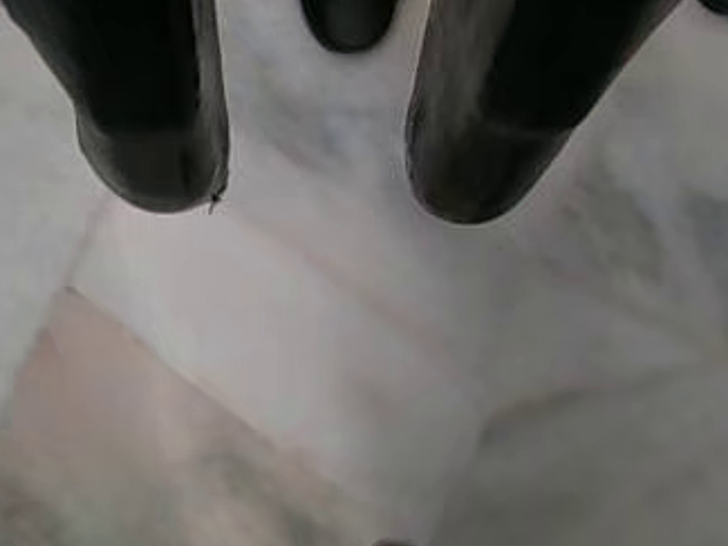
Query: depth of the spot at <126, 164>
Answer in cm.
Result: Around 8.4 centimetres.
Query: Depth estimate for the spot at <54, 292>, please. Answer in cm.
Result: That's 60.1 centimetres.
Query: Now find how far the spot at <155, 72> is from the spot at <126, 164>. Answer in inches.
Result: Approximately 0.7 inches.
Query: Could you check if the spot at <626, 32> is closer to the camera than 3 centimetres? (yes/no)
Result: No
